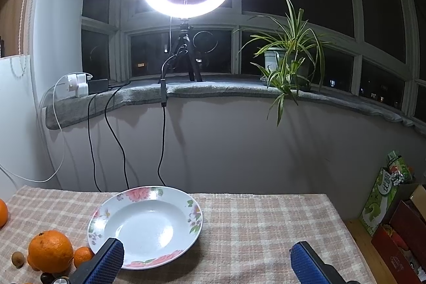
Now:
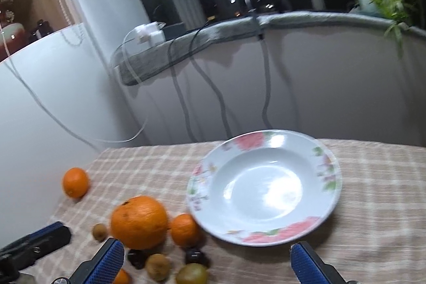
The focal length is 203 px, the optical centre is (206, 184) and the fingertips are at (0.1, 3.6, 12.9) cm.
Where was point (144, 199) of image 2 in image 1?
[55, 233]
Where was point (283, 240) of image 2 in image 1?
[154, 265]
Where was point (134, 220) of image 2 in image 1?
[48, 247]
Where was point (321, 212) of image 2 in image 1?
[185, 247]
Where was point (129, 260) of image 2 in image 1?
[42, 282]
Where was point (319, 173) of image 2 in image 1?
[189, 219]
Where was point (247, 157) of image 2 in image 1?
[135, 206]
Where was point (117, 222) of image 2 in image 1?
[34, 248]
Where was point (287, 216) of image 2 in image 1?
[160, 250]
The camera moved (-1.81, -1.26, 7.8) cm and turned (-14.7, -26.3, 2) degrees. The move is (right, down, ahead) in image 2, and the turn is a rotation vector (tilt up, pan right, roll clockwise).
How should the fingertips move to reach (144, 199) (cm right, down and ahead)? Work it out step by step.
Same point in image 1: (55, 233)
Lens distortion: too large to triangulate
Depth ~ 22.9 cm
Right of the camera ~ -7.2 cm
Down from the camera ~ 1.8 cm
From the fingertips = (right, down, depth) - fingertips = (-7.2, 1.8, 22.9) - (0.1, 3.6, 12.9) = (-7.3, -1.8, 10.0) cm
Between the fingers? no
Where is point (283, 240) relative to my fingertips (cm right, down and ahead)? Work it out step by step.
Same point in image 1: (154, 265)
Lens distortion: too large to triangulate
Depth ~ 15.9 cm
Right of the camera ~ 6.6 cm
Down from the camera ~ 4.8 cm
From the fingertips = (right, down, depth) - fingertips = (6.6, 4.8, 15.9) - (0.1, 3.6, 12.9) = (6.5, 1.2, 3.0) cm
Between the fingers? no
